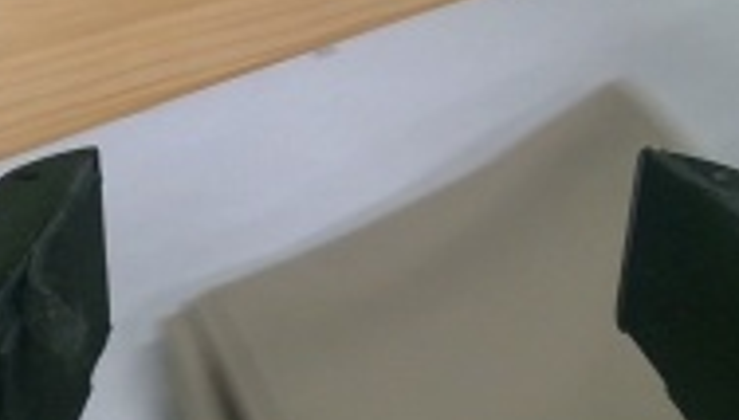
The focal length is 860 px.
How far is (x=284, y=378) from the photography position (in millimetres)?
189

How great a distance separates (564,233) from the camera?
0.798ft

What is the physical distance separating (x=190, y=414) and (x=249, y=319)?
0.093ft

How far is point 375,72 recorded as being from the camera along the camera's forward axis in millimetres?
257

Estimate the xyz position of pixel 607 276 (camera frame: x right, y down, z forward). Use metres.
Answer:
(0.063, 0.018, 0.239)

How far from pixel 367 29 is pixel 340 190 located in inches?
3.62

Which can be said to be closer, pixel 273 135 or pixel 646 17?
pixel 273 135

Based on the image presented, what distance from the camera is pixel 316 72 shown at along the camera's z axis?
24.8cm

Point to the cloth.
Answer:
(509, 390)

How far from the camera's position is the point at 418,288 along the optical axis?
216 millimetres

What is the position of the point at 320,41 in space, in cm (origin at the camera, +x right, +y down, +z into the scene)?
(-1.7, -5.7, 28.6)

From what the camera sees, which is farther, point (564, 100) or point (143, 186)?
point (564, 100)

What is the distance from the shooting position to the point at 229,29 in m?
0.273

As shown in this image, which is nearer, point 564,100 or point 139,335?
point 139,335

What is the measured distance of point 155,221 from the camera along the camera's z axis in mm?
200

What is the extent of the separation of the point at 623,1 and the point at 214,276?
206 millimetres

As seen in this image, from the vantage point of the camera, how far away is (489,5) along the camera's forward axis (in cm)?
29.7

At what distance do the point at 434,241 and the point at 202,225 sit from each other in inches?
2.40
